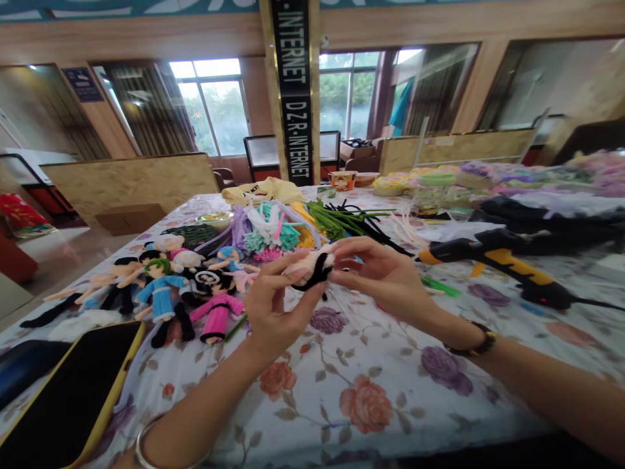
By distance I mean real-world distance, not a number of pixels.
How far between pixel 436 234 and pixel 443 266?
130 mm

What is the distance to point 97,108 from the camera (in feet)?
5.610

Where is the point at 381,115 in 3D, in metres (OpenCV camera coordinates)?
(1.147, -2.704, 3.787)

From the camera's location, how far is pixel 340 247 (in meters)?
0.202

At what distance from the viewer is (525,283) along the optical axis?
1.091 feet

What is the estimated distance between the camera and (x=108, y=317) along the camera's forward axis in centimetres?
27.6

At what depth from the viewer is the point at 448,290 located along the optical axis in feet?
1.160

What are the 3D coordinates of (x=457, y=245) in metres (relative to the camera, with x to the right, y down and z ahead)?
(0.226, 0.024, 0.357)

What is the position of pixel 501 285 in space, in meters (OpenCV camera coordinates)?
(0.300, 0.111, 0.372)

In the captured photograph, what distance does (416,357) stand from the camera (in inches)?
9.74

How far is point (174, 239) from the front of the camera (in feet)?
1.150

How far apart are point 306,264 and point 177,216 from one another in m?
0.815

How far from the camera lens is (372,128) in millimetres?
4024

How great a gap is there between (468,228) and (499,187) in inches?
18.67

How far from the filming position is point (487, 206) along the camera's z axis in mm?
504

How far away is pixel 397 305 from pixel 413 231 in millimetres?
423
